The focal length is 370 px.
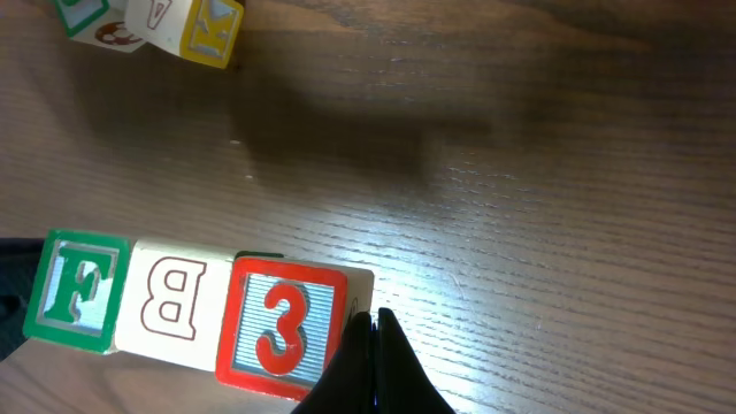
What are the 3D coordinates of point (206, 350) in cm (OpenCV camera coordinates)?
(-3.8, 3.5, 8.9)

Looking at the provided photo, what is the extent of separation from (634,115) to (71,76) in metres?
0.274

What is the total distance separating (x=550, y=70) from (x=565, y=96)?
1.1 cm

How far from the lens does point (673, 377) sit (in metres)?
0.140

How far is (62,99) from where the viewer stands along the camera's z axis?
213mm

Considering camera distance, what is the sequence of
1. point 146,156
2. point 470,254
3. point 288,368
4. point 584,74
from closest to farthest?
point 288,368 → point 584,74 → point 470,254 → point 146,156

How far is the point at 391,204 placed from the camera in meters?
0.162

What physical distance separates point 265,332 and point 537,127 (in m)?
0.119

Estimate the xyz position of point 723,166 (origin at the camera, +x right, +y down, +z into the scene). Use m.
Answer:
(0.121, -0.013, 0.124)

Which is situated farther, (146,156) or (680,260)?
(146,156)

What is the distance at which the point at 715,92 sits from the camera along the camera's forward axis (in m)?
0.121

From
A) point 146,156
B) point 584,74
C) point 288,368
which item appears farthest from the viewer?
point 146,156

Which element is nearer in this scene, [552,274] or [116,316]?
[116,316]

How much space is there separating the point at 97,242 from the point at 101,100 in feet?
0.471

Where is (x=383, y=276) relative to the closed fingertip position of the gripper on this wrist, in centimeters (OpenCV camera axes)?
(0.9, -0.3, 7.5)

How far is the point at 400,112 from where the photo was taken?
0.507 feet

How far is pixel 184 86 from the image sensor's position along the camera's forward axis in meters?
0.185

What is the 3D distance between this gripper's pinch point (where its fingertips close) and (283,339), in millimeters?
22

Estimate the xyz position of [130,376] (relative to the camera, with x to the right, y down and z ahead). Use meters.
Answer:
(-0.149, 0.109, 0.236)

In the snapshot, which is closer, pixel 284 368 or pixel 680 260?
pixel 284 368

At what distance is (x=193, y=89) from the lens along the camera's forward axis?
7.24 inches

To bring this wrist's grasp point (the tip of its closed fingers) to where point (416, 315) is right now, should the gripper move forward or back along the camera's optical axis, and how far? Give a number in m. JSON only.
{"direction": "forward", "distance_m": 0.073}

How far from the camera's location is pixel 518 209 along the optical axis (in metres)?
0.147

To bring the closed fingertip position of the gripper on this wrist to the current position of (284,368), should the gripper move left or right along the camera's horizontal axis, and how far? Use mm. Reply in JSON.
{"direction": "left", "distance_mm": 18}

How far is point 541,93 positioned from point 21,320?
0.186 metres

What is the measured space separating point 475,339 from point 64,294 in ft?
0.482

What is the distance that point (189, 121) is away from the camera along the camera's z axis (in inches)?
7.40
